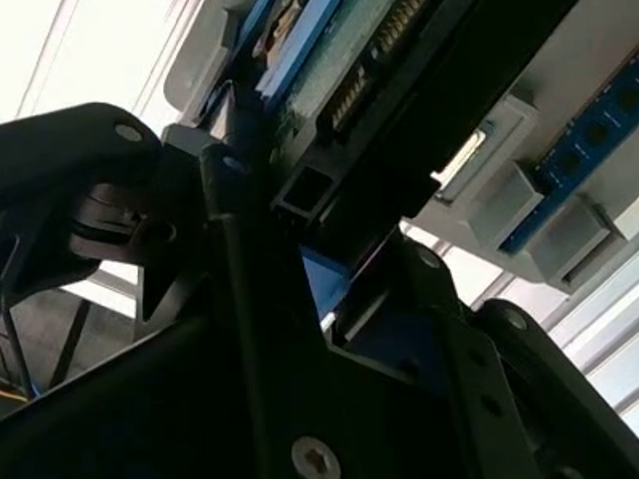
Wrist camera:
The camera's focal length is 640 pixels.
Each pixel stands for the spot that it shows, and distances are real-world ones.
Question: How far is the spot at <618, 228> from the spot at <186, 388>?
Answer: 25.8 cm

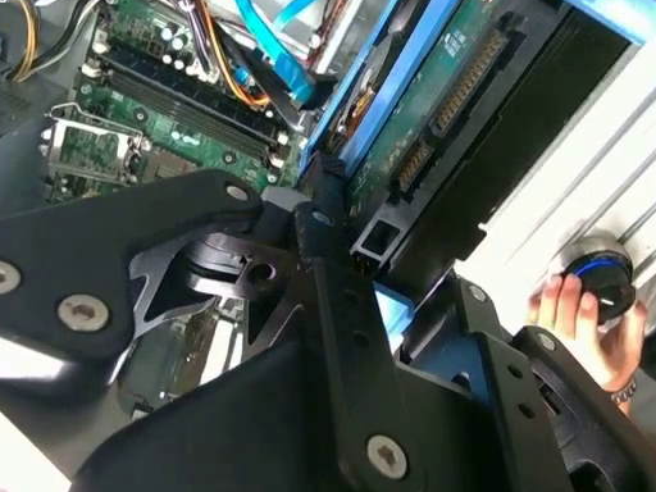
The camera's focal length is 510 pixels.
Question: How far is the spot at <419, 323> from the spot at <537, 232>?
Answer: 38.0 cm

